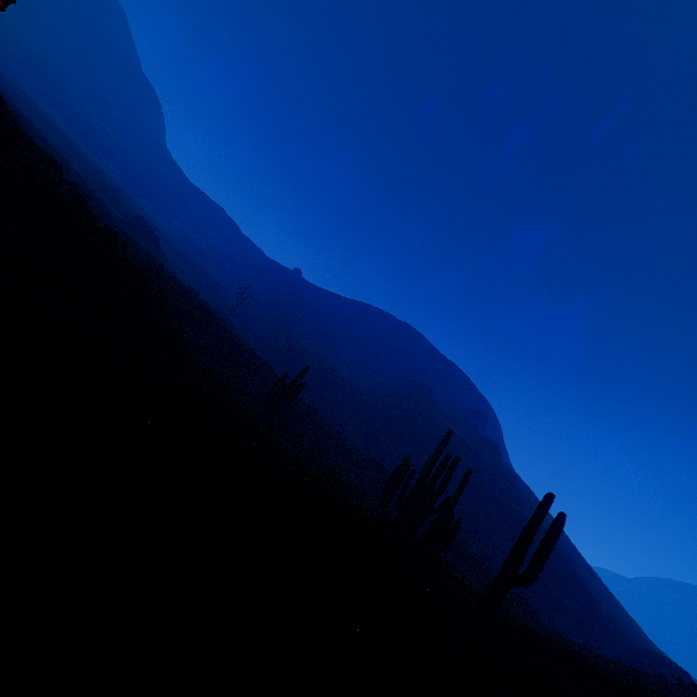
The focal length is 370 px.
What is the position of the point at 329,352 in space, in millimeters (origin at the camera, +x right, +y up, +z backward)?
(-3861, -665, -73554)

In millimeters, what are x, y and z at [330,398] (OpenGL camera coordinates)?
(-2660, -7221, -53967)

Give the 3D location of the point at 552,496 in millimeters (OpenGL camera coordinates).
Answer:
(5133, -3739, -9522)

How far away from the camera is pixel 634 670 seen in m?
18.1

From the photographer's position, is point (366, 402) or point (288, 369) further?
point (366, 402)

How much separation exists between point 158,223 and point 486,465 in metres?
76.3

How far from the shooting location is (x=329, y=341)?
77460mm

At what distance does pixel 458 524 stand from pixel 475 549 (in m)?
25.7

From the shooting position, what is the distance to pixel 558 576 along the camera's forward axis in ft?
139

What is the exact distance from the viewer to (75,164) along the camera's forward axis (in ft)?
164

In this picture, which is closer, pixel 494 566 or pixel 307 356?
pixel 494 566

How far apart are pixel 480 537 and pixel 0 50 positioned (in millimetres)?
114079

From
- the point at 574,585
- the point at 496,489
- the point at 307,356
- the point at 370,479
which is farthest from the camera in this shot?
the point at 307,356

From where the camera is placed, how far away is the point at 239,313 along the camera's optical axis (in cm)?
6640

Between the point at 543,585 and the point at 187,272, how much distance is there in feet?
217

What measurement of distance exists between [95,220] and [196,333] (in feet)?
34.8

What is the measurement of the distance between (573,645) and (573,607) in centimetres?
2335

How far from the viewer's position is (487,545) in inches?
1615

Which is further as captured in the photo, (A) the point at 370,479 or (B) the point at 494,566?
(B) the point at 494,566

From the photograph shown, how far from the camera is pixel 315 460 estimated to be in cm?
2495

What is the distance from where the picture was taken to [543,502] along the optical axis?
9.52 meters

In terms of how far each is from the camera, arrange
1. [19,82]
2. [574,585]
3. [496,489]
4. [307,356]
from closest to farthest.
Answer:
[574,585], [496,489], [307,356], [19,82]

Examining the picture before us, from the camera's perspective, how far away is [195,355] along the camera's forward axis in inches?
855
